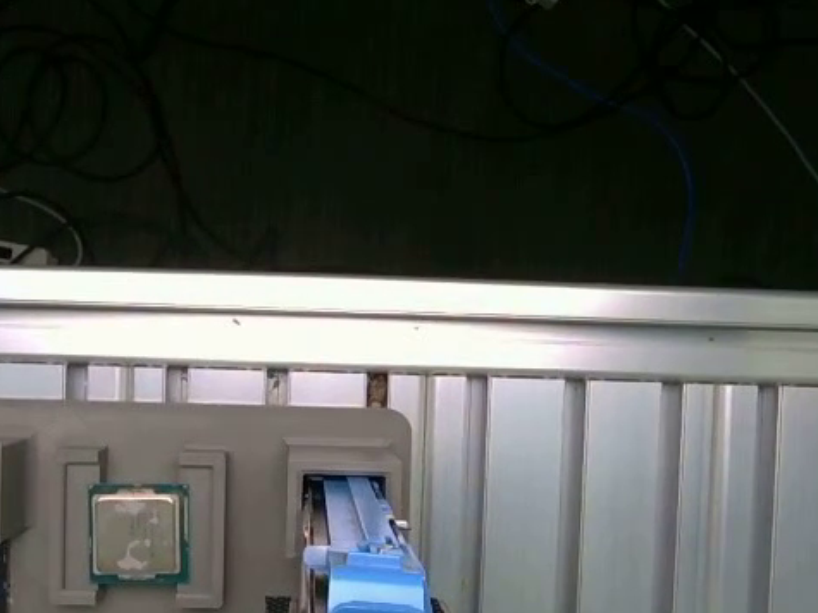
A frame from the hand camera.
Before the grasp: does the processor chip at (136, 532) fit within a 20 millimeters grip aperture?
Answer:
no
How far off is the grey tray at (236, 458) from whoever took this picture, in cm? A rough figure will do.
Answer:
26 centimeters
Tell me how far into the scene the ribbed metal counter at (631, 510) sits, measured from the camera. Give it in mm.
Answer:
275 millimeters
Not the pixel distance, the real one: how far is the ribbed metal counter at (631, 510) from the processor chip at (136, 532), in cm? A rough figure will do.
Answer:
20 centimeters
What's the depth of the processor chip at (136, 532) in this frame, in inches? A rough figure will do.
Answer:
10 inches
